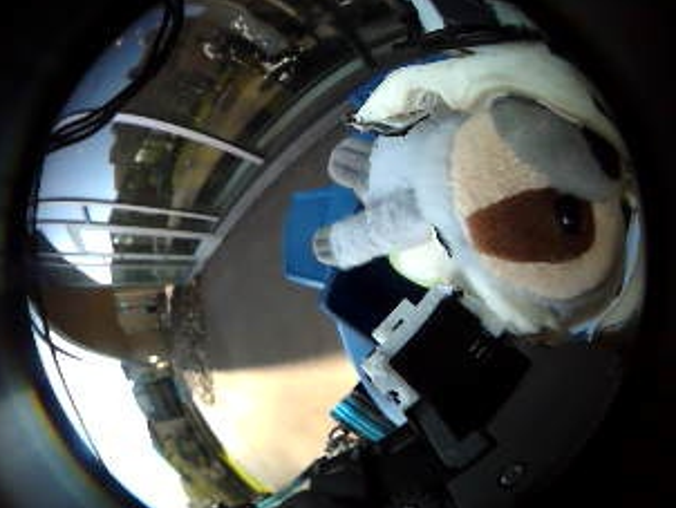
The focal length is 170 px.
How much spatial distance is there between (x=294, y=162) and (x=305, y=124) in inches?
15.87

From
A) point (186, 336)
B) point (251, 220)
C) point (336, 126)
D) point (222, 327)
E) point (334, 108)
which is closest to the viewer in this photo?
point (334, 108)

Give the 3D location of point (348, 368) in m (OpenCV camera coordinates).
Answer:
(0.081, 0.890, 1.175)

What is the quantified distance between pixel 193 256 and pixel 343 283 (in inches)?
129.54

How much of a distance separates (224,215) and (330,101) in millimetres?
1699

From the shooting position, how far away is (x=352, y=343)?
333 millimetres

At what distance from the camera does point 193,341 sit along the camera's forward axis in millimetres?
3471

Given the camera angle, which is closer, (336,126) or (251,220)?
(336,126)

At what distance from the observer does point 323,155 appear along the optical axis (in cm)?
128.9

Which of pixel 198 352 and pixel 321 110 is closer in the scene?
pixel 321 110

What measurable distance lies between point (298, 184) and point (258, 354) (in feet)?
6.598

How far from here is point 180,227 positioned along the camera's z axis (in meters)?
1.791

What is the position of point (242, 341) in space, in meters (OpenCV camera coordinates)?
(-1.313, 1.210, 2.003)

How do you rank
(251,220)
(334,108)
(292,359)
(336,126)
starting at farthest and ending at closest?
(251,220), (292,359), (336,126), (334,108)

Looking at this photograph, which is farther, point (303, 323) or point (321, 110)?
point (303, 323)

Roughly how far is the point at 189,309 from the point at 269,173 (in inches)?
186.07

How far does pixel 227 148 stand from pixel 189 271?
3.134 meters

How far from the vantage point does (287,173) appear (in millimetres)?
1519

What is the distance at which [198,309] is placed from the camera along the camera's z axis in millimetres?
3246

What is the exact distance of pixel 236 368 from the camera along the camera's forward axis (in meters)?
2.216

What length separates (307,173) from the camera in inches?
54.22

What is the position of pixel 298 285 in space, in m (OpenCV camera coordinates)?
(-0.335, 0.269, 1.430)

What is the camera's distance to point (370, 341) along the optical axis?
0.215 meters
